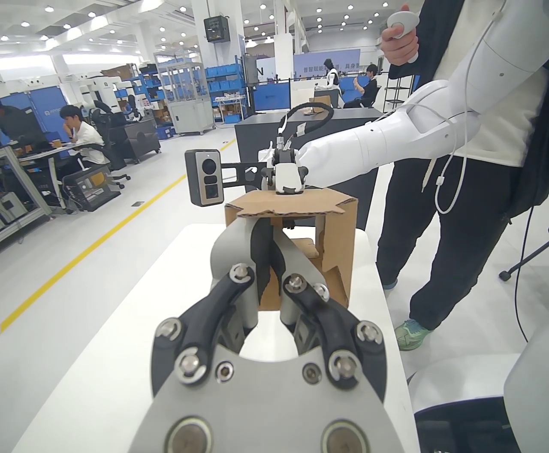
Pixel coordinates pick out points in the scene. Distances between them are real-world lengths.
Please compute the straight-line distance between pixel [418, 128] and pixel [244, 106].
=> 653.3 cm
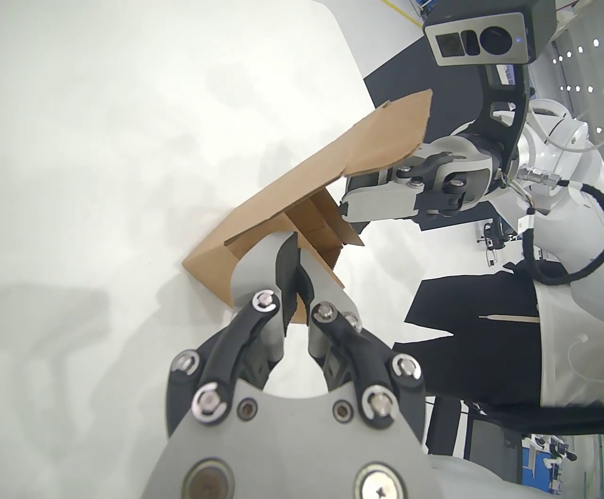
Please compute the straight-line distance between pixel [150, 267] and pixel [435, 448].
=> 170.6 cm
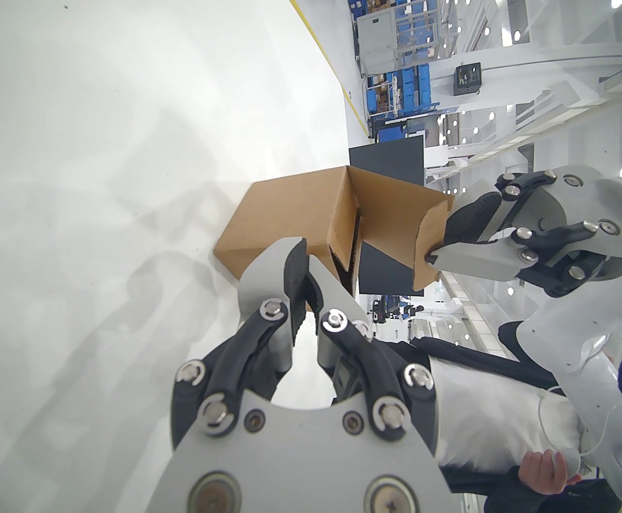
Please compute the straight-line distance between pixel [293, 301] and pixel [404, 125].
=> 698.1 cm
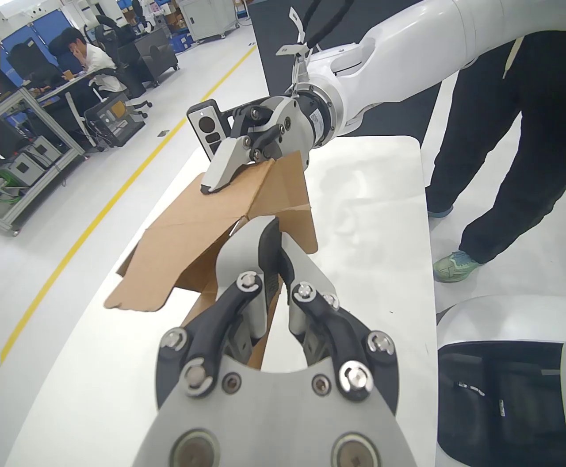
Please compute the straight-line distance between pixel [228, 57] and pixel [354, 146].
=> 409.1 cm
